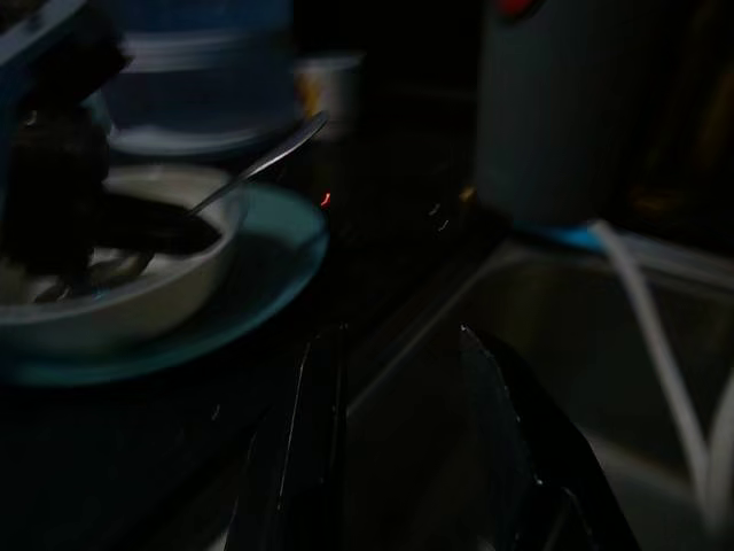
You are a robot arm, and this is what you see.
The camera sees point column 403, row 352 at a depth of 28.2cm.
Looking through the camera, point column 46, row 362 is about 20.8cm away.
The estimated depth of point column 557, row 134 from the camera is 31.4cm.
